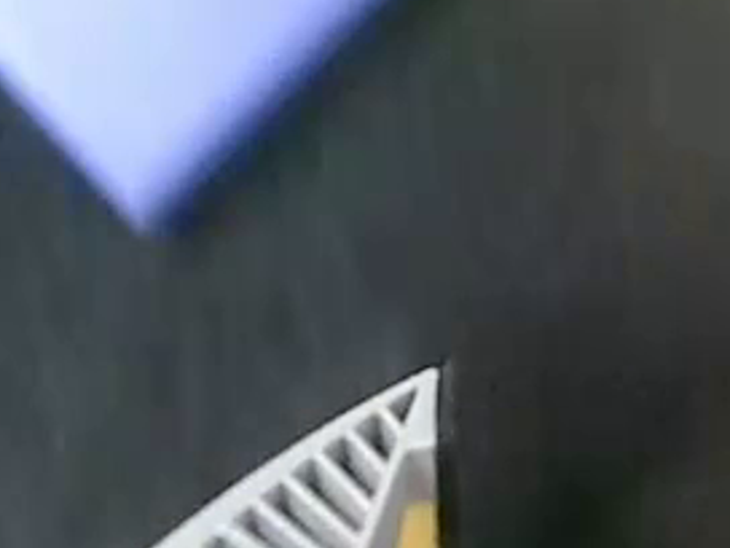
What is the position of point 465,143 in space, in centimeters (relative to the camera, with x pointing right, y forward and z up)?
(1.2, 14.8, 1.6)

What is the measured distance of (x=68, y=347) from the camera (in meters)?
0.152

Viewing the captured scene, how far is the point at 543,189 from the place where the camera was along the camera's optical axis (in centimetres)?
14.6

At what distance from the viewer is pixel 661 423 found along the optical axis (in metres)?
0.140

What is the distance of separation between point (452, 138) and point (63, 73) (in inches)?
1.79

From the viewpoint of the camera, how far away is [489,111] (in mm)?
148

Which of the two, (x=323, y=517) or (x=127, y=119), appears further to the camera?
(x=127, y=119)

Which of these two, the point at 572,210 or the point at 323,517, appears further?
the point at 572,210

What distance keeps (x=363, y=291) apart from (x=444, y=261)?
10 millimetres

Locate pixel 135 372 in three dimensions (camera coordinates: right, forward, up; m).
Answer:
(-0.027, 0.150, -0.012)

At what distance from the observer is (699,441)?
14.0 cm

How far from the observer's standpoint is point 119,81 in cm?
14.3

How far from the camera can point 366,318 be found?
147 mm

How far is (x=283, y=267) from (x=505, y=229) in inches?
1.07

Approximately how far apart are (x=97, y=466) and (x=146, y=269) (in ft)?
0.077

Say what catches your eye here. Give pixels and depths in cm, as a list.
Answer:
- purple triangle (146, 22): 14.3 cm

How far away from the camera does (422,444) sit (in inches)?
4.51
